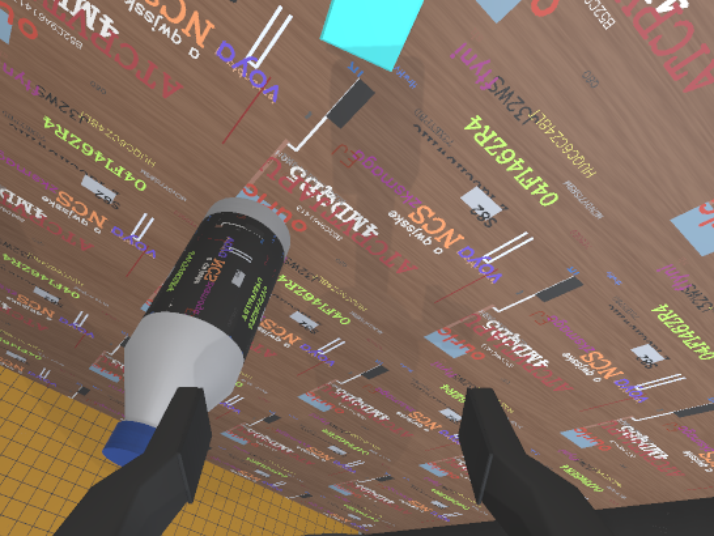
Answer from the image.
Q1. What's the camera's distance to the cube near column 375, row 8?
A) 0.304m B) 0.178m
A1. B

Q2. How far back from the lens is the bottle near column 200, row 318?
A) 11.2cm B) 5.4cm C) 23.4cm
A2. C

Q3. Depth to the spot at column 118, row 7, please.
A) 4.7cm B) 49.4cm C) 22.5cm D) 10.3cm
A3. C

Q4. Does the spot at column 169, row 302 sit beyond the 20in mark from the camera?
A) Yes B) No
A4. B

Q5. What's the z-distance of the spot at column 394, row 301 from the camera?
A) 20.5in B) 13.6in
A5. B

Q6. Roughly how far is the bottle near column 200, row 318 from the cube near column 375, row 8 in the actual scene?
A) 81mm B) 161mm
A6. B

